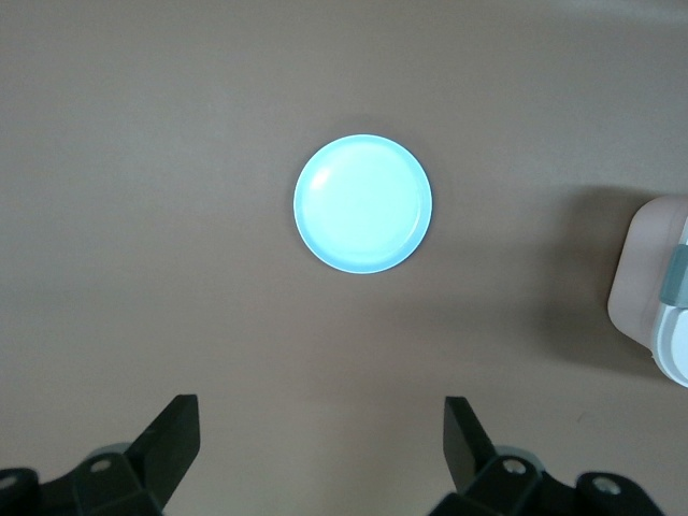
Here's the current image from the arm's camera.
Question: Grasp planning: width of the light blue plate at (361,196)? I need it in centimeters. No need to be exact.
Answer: Best guess: 19 centimeters.

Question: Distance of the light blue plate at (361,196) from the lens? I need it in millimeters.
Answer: About 574 millimeters.

